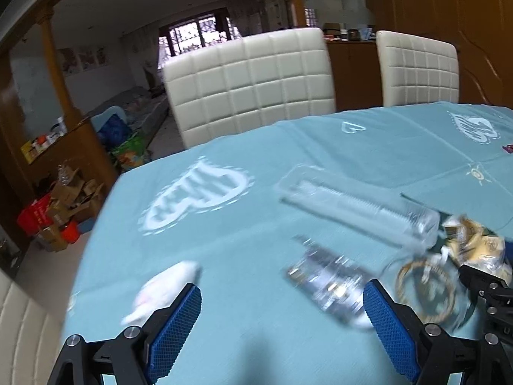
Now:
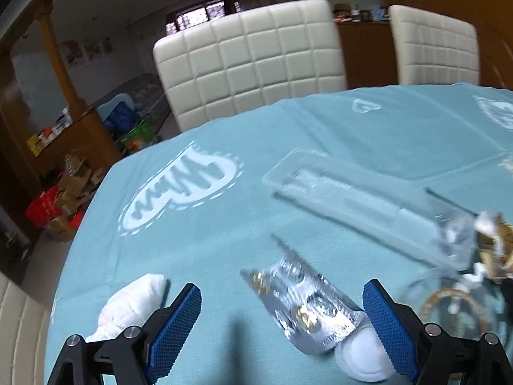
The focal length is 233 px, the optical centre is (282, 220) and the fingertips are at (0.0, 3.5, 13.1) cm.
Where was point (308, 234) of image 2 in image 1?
[311, 229]
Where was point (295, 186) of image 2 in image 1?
[298, 193]
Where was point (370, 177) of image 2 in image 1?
[357, 186]
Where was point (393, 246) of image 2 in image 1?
[377, 235]
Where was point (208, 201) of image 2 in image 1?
[225, 206]
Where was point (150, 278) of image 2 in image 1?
[185, 265]
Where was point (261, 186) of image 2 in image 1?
[271, 193]
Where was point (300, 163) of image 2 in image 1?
[302, 175]
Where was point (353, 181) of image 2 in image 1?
[344, 189]
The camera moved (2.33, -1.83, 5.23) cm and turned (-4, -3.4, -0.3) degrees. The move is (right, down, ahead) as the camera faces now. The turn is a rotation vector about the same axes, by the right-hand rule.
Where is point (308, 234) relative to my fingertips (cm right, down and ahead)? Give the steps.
Same point in image 1: (311, 229)
Lens distortion: small
With the camera's turn undone = (311, 229) rotated by (4, 3.4, 0.3) degrees = (325, 213)
Shift in y = 213 - 234 = -21 px
Pixels from centre = 213 - 220 = -7 px
Depth = (focal length * move down - pixels from centre * move ahead) / shift = (233 * (-1.83) - (-7) * 5.23) / (-21) = (-426.39 - (-36.61)) / (-21) = -389.78 / (-21) = 18.6 cm
Right of the camera = (x - centre x) * depth / focal length = (308 - 282) * 18.6 / 233 = 2.1 cm
Down from the camera = (y - centre y) * depth / focal length = (234 - 220) * 18.6 / 233 = 1.1 cm
From the fingertips = (right, down, depth) - fingertips = (2.1, 1.1, 18.6) - (0.0, 3.5, 13.1) = (2.1, -2.4, 5.5) cm
Would closing now pinch that exact spot? no
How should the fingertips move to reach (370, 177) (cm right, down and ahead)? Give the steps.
Same point in image 1: (357, 186)
Lens distortion: small
With the camera's turn undone = (357, 186) rotated by (4, 3.4, 0.3) degrees = (374, 169)
Shift in y = 169 - 177 = -8 px, too small to triangulate
Estimated depth ~ 19.7 cm
Right of the camera ~ 8.0 cm
Down from the camera ~ -4.0 cm
From the fingertips = (right, down, depth) - fingertips = (8.0, -4.0, 19.7) - (0.0, 3.5, 13.1) = (8.0, -7.5, 6.6) cm
Would closing now pinch that exact spot? no
